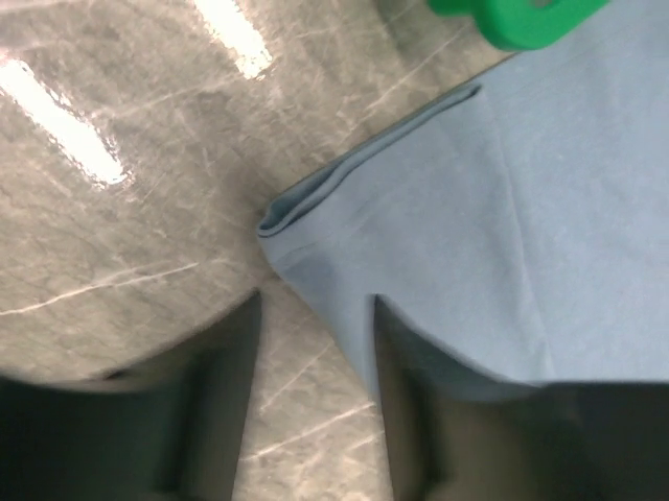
How far must I translate sideways so my jaws align with the cloth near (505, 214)? (in centimeters) 10.0 centimetres to the right
Give me the range from the camera to the cloth. (in centimeters) 22.4 centimetres
